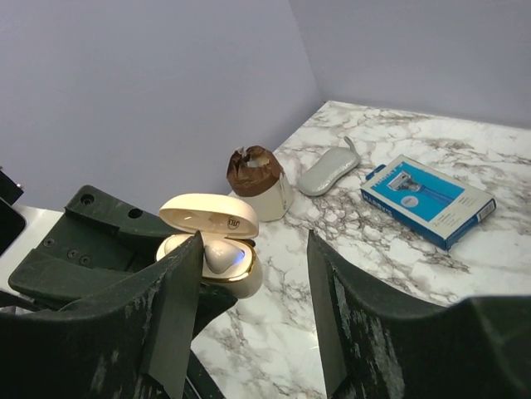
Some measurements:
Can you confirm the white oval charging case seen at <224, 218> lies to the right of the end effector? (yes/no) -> no
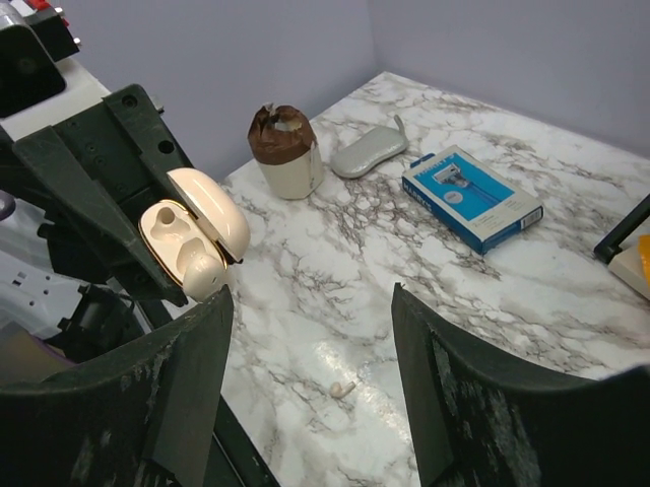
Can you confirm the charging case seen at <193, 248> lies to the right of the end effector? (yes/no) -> no
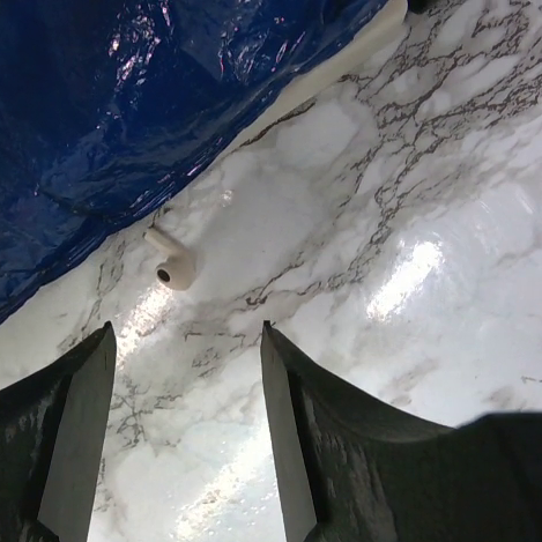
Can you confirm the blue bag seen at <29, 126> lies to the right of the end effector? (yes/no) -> no
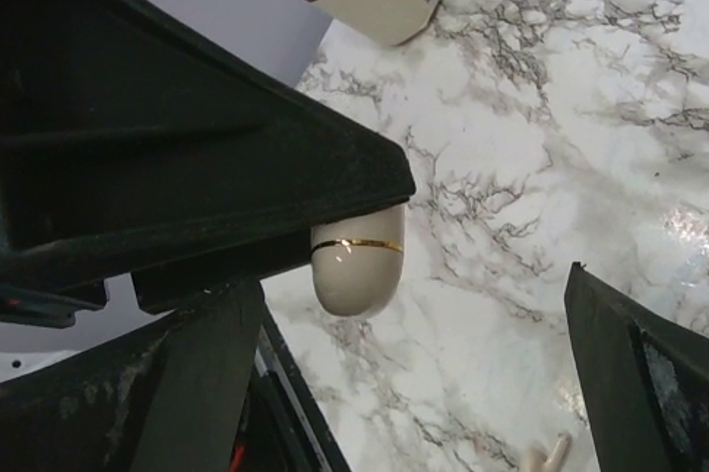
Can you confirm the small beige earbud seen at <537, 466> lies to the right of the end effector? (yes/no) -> yes
